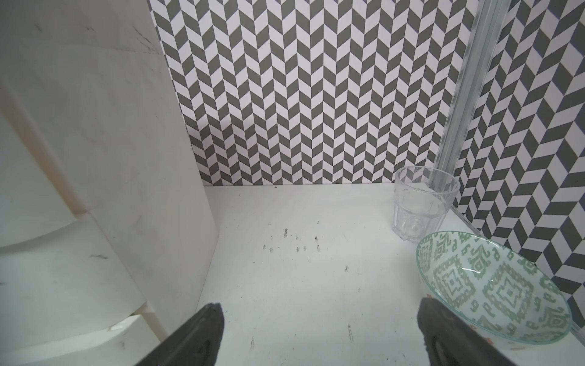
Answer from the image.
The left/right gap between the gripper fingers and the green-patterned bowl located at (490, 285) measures 7.9 inches to the right.
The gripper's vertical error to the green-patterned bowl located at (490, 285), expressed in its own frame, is 3.9 inches down.
